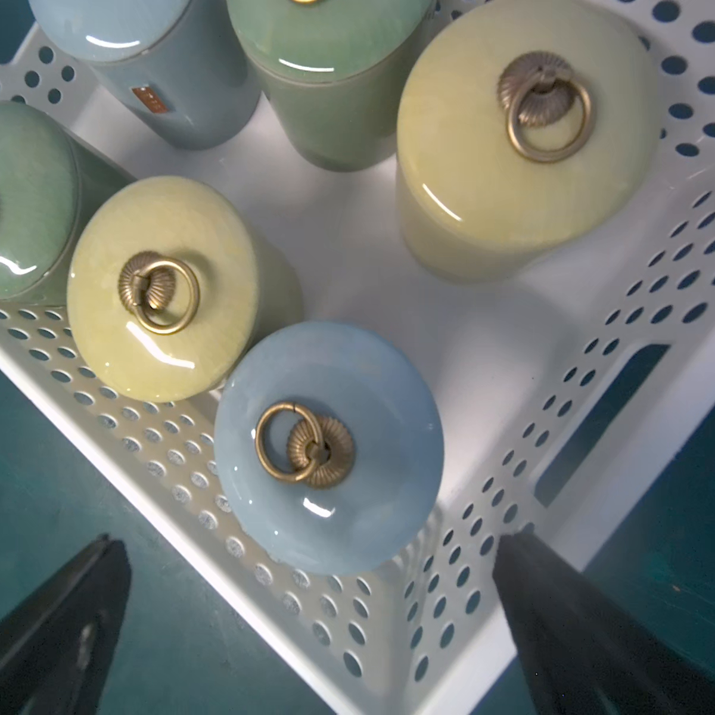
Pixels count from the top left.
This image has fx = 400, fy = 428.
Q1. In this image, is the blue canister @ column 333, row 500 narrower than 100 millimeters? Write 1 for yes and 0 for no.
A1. 1

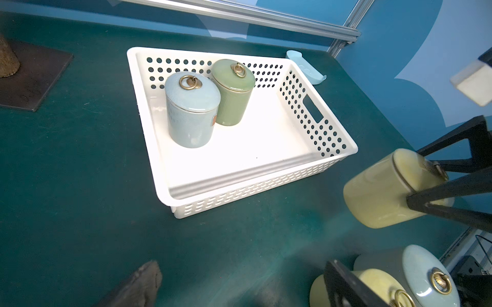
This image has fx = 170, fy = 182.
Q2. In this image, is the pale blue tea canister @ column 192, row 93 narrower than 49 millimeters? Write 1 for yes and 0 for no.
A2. 0

